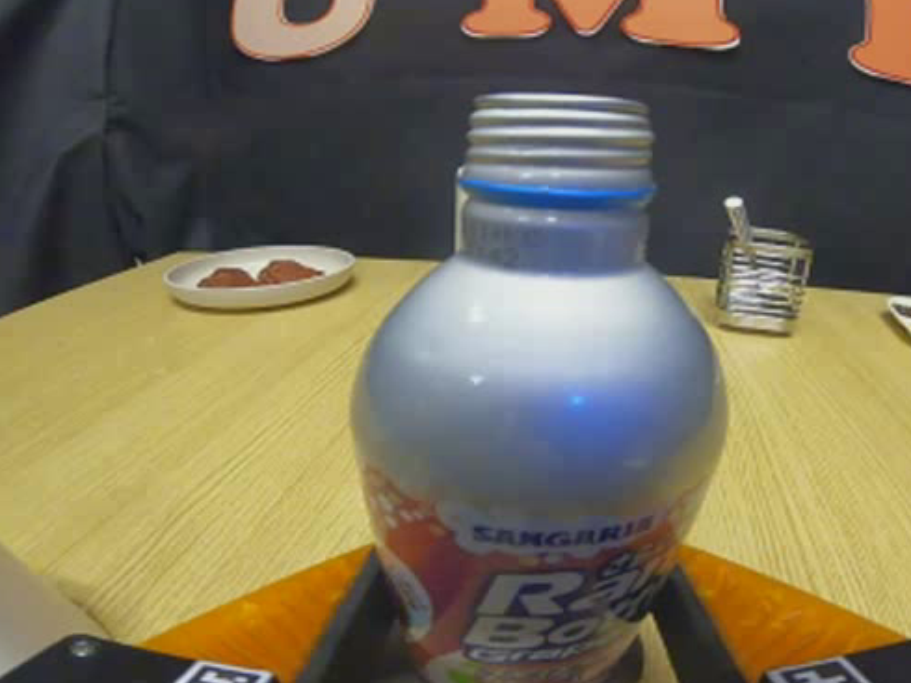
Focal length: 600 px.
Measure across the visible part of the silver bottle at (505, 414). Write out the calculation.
Physical span ~ 6.5 cm
Opposite edges: (352, 414), (726, 414)
Span in pixels = 726 - 352 = 374 px
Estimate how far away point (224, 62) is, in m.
0.83
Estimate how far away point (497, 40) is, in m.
0.74
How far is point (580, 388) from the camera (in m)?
0.09
